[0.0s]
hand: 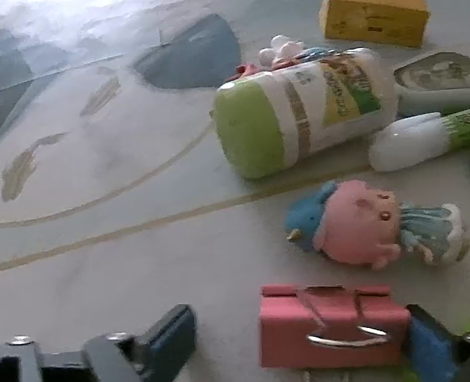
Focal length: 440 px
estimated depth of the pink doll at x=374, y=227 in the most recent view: 165 millimetres
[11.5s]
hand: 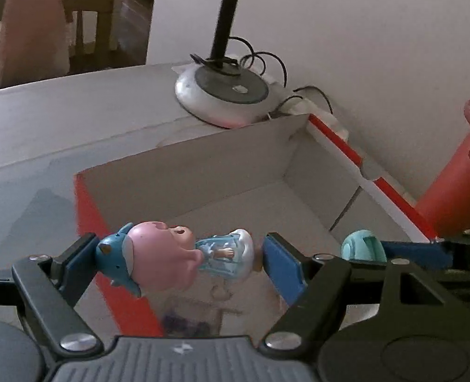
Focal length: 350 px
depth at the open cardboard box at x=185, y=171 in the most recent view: 332 millimetres
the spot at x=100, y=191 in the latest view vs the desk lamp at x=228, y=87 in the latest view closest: the spot at x=100, y=191 in the latest view
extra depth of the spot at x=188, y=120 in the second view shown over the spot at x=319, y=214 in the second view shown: 71 millimetres
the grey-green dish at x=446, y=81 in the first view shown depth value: 245 millimetres
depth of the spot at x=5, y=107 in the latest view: 419 millimetres
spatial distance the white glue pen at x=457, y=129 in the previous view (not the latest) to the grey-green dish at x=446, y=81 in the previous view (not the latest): 51 millimetres
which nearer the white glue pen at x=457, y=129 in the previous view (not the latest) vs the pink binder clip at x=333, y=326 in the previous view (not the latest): the pink binder clip
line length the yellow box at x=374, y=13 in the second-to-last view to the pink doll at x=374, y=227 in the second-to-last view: 189 millimetres
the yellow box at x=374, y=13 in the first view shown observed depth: 284 millimetres
